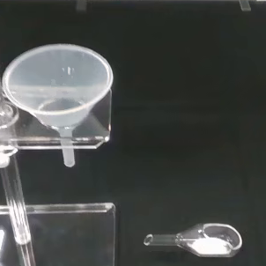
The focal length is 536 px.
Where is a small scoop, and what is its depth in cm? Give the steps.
Pixel: (202, 241)
Edges: (143, 240), (241, 240)
Span in the image = 241 - 143 = 98 px
True span ≈ 10.7 cm
Depth = focal length * true span / span in the image = 536 * 10.7 / 98 = 58.5 cm
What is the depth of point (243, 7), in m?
1.029
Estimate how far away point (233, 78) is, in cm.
84.9
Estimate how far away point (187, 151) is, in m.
0.715
